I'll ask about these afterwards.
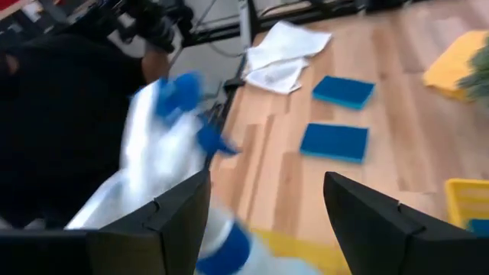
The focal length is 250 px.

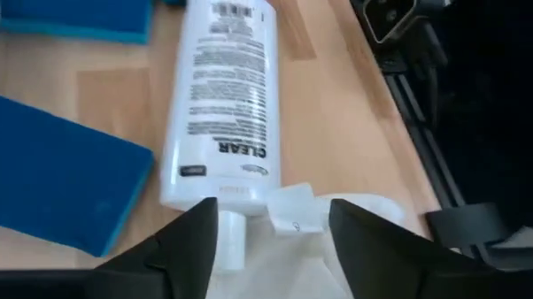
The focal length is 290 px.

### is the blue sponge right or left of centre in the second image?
left

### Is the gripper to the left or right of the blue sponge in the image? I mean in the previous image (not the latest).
left

